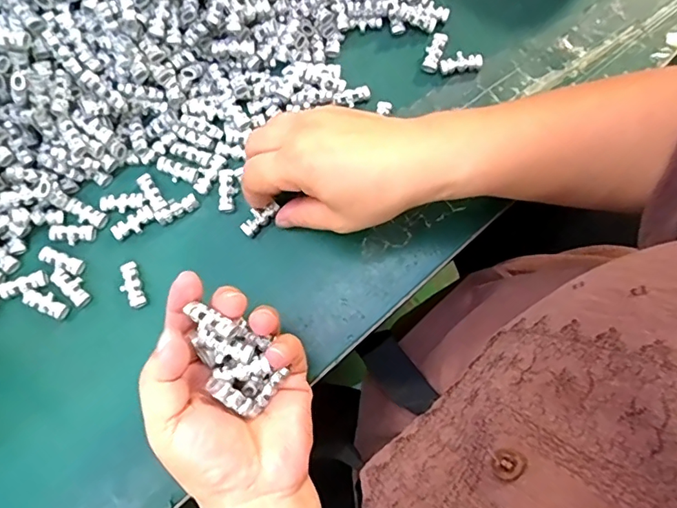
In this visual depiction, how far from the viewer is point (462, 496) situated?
0.205 meters

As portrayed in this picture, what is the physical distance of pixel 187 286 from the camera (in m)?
0.267

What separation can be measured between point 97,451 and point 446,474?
221 mm

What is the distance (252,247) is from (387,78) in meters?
0.158

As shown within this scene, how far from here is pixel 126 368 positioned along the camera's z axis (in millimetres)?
331

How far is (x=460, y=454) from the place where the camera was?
0.728ft

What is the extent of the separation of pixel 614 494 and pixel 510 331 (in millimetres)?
98

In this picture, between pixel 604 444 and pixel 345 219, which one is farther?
pixel 345 219

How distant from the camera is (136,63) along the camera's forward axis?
33.9cm

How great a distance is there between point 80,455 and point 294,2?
0.341 m

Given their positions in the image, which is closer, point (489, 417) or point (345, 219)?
point (489, 417)

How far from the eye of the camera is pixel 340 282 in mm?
339

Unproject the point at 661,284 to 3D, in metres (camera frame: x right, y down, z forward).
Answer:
(0.134, 0.013, 0.211)

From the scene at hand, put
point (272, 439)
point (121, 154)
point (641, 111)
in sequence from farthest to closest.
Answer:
point (121, 154) → point (641, 111) → point (272, 439)

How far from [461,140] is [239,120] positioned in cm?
16.0

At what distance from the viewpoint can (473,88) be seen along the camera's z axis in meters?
0.373

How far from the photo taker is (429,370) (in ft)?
1.155

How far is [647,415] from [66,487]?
31.7 centimetres

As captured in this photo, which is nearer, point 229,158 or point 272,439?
point 272,439

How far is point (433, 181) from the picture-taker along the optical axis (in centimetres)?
28.3

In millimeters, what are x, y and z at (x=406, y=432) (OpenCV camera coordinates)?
(34, 90, 256)

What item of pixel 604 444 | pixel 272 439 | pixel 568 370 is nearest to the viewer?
pixel 604 444

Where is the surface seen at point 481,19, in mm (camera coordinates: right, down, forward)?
(108, -176, 384)
